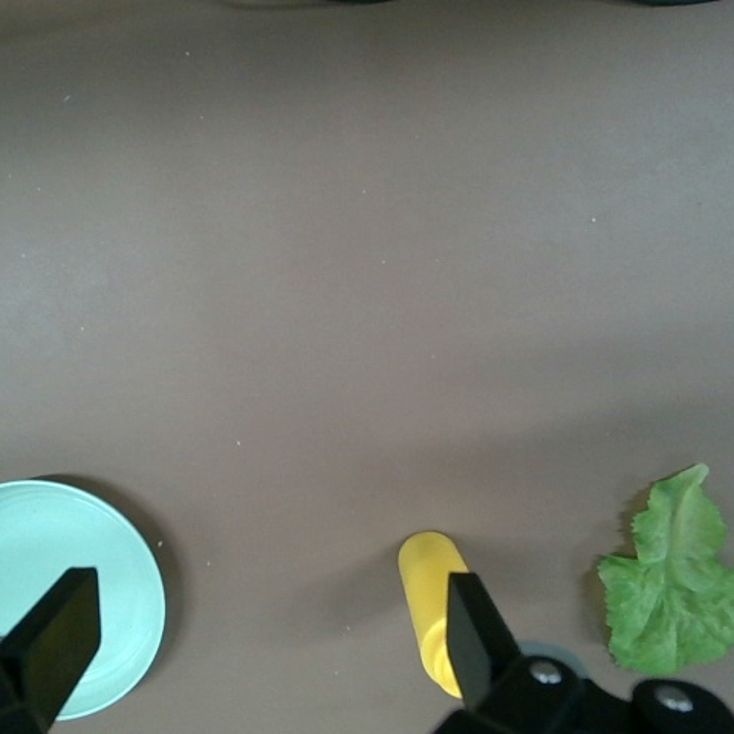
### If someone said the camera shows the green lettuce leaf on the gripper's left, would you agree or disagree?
Disagree.

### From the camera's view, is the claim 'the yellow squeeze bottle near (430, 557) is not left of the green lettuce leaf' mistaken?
Yes.

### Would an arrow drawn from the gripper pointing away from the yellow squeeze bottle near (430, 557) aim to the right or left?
Left.

